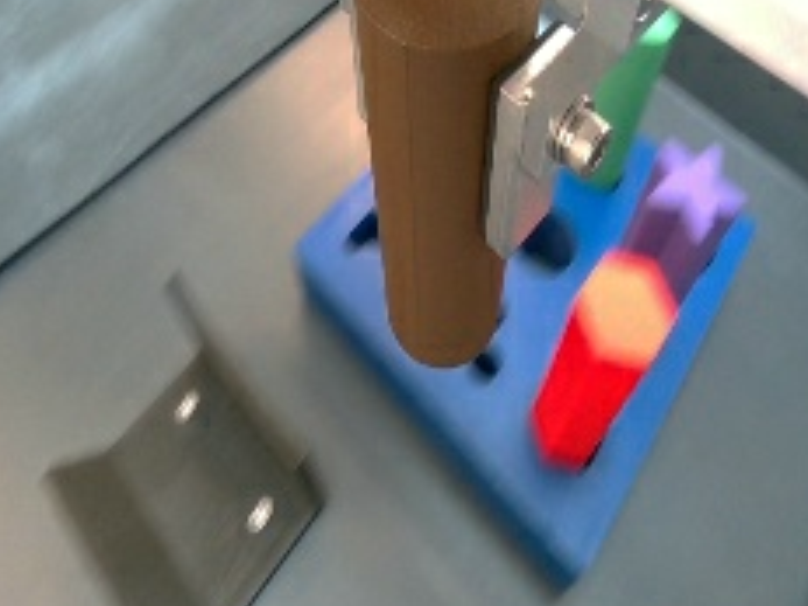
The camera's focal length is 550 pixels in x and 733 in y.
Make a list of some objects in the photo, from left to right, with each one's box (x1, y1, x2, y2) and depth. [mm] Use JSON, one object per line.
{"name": "blue peg board", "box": [297, 140, 756, 588], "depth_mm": 318}
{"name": "red hexagonal peg", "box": [532, 249, 679, 469], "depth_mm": 231}
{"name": "green peg", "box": [588, 11, 682, 189], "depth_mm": 335}
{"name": "purple star peg", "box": [623, 140, 745, 301], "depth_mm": 257}

